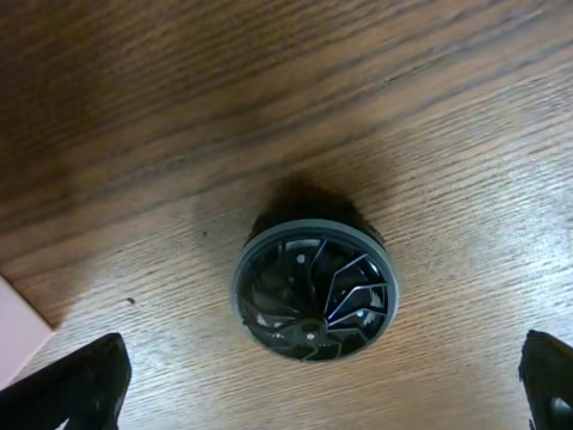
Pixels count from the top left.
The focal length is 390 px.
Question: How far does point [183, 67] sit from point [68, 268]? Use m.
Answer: 0.087 m

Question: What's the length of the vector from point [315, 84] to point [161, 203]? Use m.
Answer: 0.064 m

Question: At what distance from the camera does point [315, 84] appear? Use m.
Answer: 0.112 m

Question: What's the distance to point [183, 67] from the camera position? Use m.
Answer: 0.114 m

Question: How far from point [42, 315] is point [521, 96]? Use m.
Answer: 0.187 m

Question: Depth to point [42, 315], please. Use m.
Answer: 0.159 m

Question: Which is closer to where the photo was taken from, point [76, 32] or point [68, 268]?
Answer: Point [76, 32]

